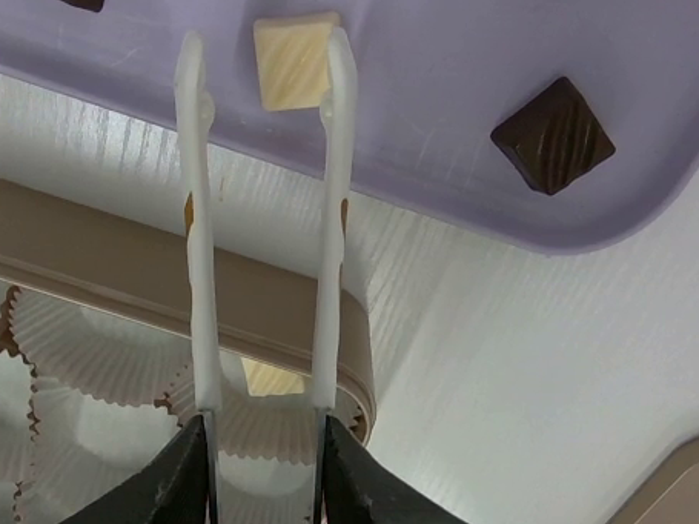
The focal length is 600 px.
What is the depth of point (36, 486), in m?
0.258
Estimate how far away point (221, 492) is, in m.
0.279
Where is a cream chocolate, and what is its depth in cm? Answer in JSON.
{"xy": [295, 59], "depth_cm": 17.7}
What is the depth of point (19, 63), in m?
0.197
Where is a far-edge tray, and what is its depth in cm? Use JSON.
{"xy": [641, 194], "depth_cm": 19.8}
